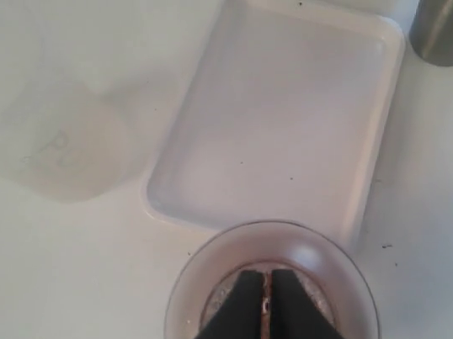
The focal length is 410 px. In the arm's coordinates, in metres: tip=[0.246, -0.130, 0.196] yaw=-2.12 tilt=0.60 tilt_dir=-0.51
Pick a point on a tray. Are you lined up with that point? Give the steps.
Tray: at (278, 117)
Spot straight below the gripper: (268, 288)
Gap right in the image ≈ 0.010 m
Gap up in the image ≈ 0.145 m
Image right, in the arm's axes = (cos(yaw), sin(yaw)) = (cos(-2.12), sin(-2.12)) = (-0.522, -0.853)
Image up, in the arm's axes = (-sin(yaw), cos(yaw)) = (0.853, -0.522)
Move = gap right × image right + gap up × image up = 0.010 × (-0.522, -0.853) + 0.145 × (0.853, -0.522) = (0.118, -0.084) m
Goal = tip + move = (0.246, -0.130) + (0.118, -0.084) = (0.364, -0.214) m
Length of the move = √(0.118² + (-0.084)²) = 0.145 m
Lined up (within 0.02 m)? 0.145 ≥ 0.02, so no
